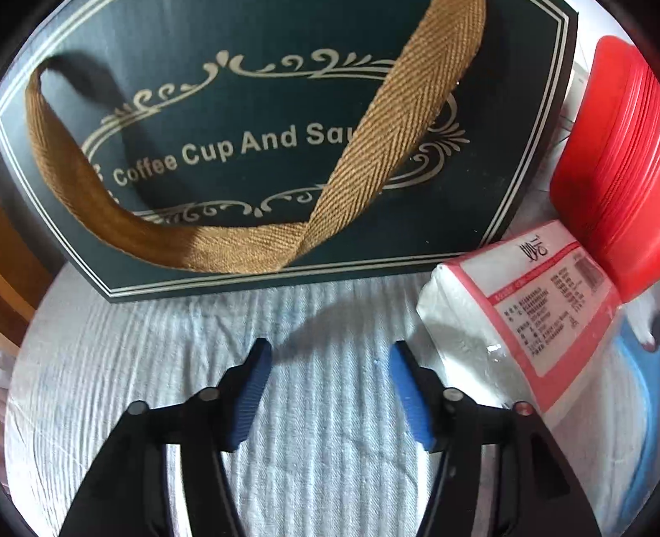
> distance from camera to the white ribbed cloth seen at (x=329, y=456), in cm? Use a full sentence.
Measured from the camera, the white ribbed cloth seen at (x=329, y=456) is 9.7 centimeters away.
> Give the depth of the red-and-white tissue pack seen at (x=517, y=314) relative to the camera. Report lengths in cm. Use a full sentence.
The z-distance from the camera to the red-and-white tissue pack seen at (x=517, y=314) is 8.8 centimeters.
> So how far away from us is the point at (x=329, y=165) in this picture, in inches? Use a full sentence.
The camera sees the point at (x=329, y=165) at a depth of 4.0 inches.
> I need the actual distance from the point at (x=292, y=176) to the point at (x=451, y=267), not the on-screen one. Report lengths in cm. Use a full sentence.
In the real scene, the point at (x=292, y=176) and the point at (x=451, y=267) are separated by 8.1 centimeters, point to point.
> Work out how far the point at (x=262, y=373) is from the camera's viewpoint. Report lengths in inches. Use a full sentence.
From the lens, the point at (x=262, y=373) is about 3.9 inches away.
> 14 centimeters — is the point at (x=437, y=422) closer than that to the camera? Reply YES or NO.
YES
